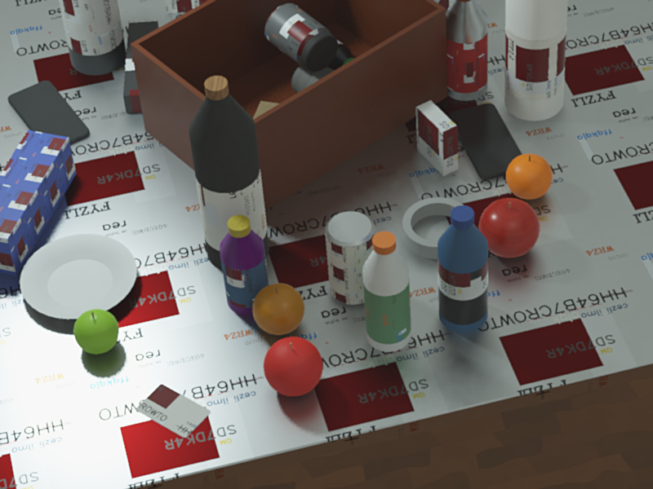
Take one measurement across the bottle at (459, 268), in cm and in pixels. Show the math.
Physical span ≈ 6.5 cm
Endpoints: (437, 268), (487, 268)
Span in the image = 487 - 437 = 50 px
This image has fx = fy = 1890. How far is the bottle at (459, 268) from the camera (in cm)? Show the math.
Depth = focal length × physical span / span in the image = 1890 × 6.5 / 50 = 245.7 cm
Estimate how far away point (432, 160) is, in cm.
276.0
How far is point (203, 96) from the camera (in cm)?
264.5
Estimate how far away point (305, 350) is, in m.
2.440
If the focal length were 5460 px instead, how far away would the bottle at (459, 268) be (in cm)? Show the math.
Depth = focal length × physical span / span in the image = 5460 × 6.5 / 50 = 709.8 cm
